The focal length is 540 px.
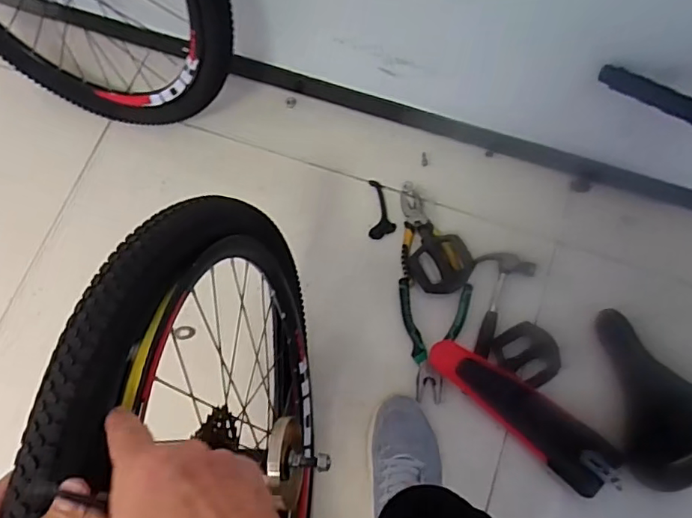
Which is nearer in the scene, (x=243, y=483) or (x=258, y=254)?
(x=243, y=483)

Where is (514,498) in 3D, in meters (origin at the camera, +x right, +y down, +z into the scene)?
(0.238, 0.340, 0.768)

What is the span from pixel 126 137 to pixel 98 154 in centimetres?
5.5

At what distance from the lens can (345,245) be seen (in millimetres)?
863

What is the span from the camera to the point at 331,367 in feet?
2.725

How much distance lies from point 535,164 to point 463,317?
10.88 inches

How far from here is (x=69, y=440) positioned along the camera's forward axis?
32.2 cm

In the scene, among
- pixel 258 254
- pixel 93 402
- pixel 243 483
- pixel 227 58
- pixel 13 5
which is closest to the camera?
pixel 243 483

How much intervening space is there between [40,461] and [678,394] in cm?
70.5

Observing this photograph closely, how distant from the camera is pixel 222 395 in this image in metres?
0.552

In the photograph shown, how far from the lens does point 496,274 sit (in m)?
0.828

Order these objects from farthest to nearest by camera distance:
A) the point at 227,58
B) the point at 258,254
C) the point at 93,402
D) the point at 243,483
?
the point at 227,58 → the point at 258,254 → the point at 93,402 → the point at 243,483

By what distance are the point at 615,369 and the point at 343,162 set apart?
51.8 centimetres

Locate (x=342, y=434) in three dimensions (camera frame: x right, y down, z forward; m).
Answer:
(-0.005, 0.257, 0.795)

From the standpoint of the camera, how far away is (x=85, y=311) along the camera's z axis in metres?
0.357

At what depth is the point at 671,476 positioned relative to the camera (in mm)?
726

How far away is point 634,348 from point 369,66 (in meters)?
0.546

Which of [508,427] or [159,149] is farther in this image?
[159,149]

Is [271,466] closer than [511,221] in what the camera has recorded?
Yes

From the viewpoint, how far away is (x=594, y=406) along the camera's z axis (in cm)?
74.1

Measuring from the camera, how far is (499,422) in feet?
2.522

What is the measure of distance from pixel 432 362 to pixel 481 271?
0.166 meters

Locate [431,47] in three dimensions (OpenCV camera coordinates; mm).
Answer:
(121, -299, 766)
